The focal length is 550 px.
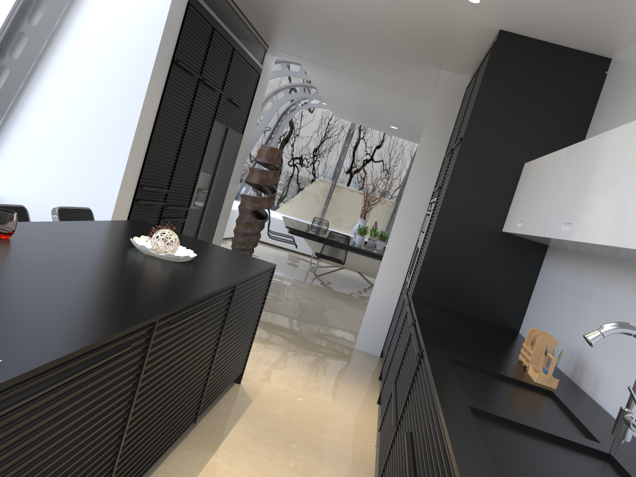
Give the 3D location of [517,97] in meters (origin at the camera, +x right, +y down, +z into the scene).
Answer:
(1.43, -1.02, 3.96)

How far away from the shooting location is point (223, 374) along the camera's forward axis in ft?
10.4

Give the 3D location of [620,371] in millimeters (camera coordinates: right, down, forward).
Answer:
(1315, 576, 2391)

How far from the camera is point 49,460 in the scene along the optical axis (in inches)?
54.5

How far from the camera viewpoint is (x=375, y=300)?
18.3 feet

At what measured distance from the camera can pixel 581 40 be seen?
372cm

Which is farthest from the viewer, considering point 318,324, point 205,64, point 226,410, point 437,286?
point 318,324

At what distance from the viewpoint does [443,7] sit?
3885mm

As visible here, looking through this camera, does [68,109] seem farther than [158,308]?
Yes

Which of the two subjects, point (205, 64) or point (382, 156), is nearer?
point (205, 64)

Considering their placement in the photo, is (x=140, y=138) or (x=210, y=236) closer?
(x=140, y=138)

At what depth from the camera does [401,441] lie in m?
2.42

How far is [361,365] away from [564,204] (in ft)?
9.20

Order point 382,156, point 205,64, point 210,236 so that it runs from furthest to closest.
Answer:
point 382,156 → point 210,236 → point 205,64

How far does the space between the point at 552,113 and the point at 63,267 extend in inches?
133

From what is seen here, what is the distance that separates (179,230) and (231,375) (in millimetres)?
2661

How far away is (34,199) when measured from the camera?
4.40m

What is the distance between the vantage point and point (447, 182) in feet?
14.0

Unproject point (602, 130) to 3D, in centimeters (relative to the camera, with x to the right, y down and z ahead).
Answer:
(186, -70, 360)

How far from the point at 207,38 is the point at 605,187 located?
12.4 ft

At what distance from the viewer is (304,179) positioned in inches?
483

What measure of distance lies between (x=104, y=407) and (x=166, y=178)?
12.0ft

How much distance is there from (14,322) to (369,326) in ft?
14.6
